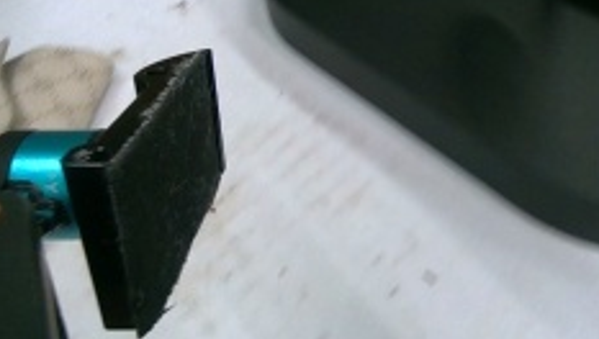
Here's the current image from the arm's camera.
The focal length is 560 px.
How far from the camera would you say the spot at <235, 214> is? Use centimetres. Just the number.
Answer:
25
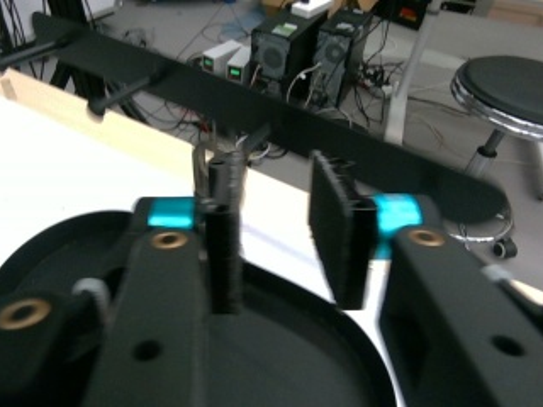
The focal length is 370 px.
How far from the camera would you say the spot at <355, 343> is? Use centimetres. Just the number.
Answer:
27
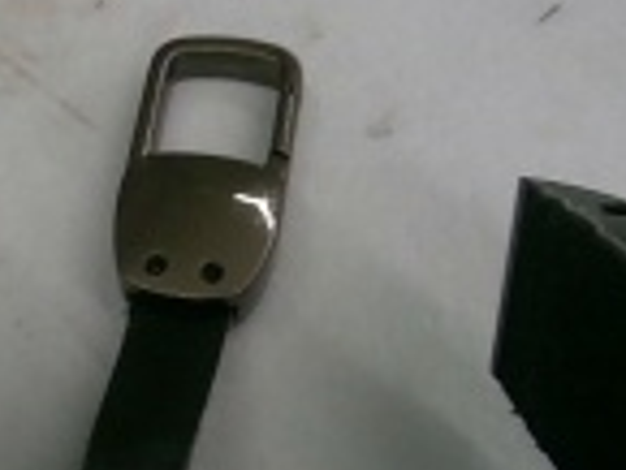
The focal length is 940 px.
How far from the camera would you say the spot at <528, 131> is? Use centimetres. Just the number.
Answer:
13
